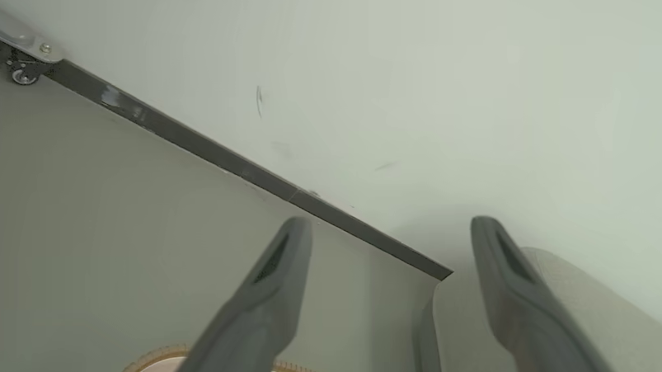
How far is the spot at (351, 346) from where the picture was taken? It's about 746 mm away.
How far back from the lens is the spot at (92, 303)? 570 mm or so.
Compute the depth of the spot at (89, 67) in camera coordinates. Estimated at 731 mm.
What depth does the camera see the spot at (425, 195) at? Somewhere near 861 mm.
What is the Euclidean distance between the spot at (401, 223) and the spot at (141, 240)? It comes to 516 mm.
If I'm looking through this camera, how far away is the spot at (401, 223)? The depth is 924 mm.
Can you measure the spot at (89, 67) to the spot at (92, 303)? Somewhere around 397 mm.
Say the depth of the spot at (141, 240). Approximately 658 mm.
